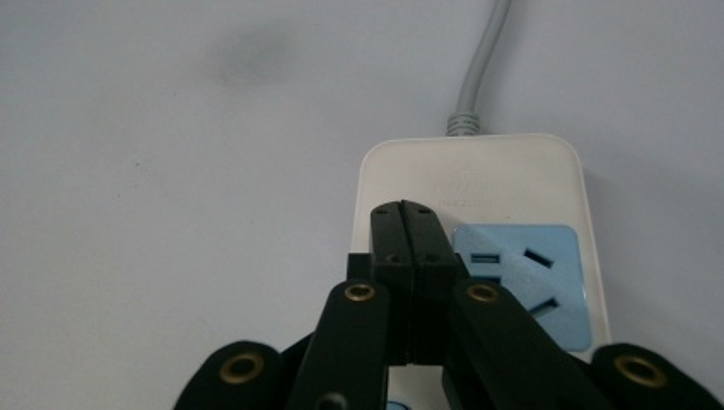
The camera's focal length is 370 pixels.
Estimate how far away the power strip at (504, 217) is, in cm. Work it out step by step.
Physical span ~ 7.6 cm
Opposite edges: (367, 154), (596, 260)
Span in the image = sqrt((596 - 367)**2 + (260 - 154)**2) = 252 px
Depth = focal length * physical span / span in the image = 370 * 7.6 / 252 = 11.2 cm
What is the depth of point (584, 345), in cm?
9.0
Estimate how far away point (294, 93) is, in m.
0.189
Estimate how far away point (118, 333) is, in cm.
15.3
